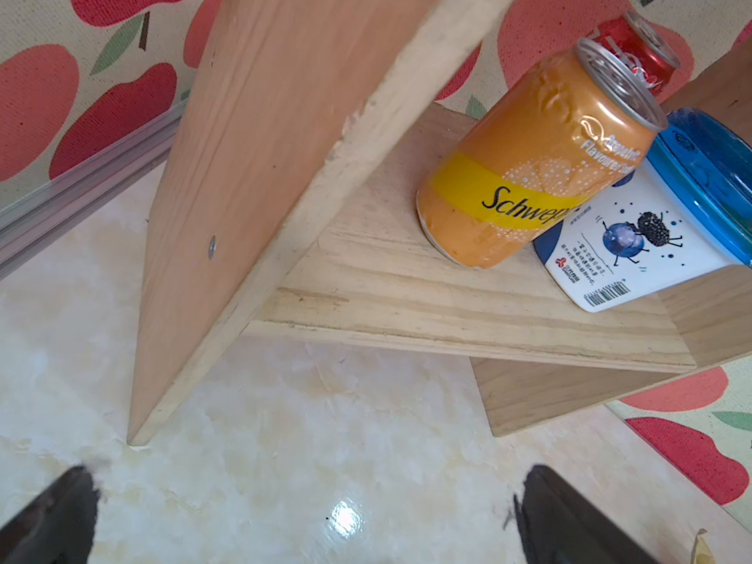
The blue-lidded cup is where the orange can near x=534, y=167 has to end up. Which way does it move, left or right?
right
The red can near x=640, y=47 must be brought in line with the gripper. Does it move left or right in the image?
left
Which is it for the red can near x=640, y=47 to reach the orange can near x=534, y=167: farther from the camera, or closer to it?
closer
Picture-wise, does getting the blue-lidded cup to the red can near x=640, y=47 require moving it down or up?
up
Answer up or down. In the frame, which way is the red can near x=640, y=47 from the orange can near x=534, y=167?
up
